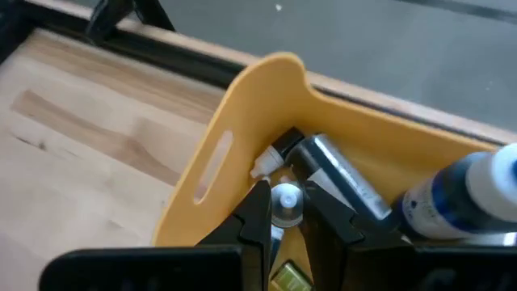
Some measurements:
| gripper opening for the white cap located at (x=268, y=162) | 1.5 centimeters |
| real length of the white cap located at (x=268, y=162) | 2.6 centimeters |
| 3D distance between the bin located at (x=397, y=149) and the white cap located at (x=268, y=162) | 8.8 centimeters |
